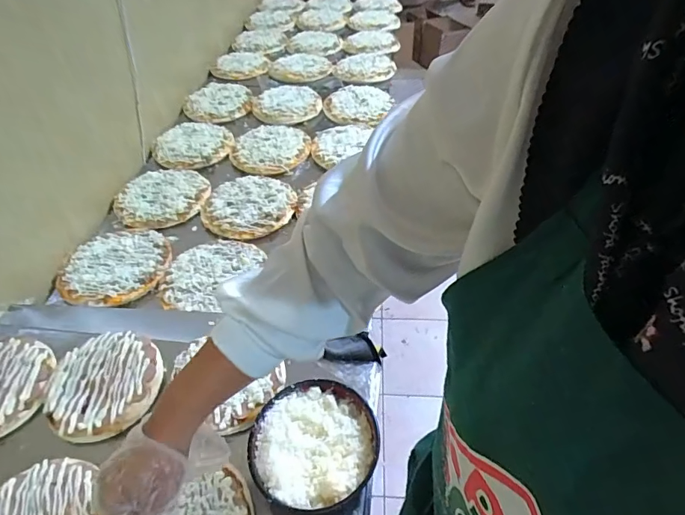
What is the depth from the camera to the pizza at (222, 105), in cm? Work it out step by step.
Edges: (185, 100), (251, 104)
Physical size across the view: about 20.5 cm
Apparent size = sqrt((251 - 185)^2 + (104 - 100)^2) = 66 px
Focal length: about 450 px
Distance = focal length * physical size / apparent size = 450 * 20.5 / 66 = 139.8 cm
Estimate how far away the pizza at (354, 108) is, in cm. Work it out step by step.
Edges: (323, 100), (393, 105)
Physical size across the view: about 21.2 cm
Apparent size = sqrt((393 - 323)^2 + (105 - 100)^2) = 70 px
Distance = focal length * physical size / apparent size = 450 * 21.2 / 70 = 136.3 cm
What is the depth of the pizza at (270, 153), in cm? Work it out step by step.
Edges: (231, 149), (310, 152)
Physical size across the view: about 21.0 cm
Apparent size = sqrt((310 - 231)^2 + (152 - 149)^2) = 79 px
Distance = focal length * physical size / apparent size = 450 * 21.0 / 79 = 119.6 cm
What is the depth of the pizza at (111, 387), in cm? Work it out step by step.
Edges: (48, 385), (162, 385)
Physical size across the view: about 15.5 cm
Apparent size = 162 - 48 = 114 px
Distance = focal length * physical size / apparent size = 450 * 15.5 / 114 = 61.2 cm
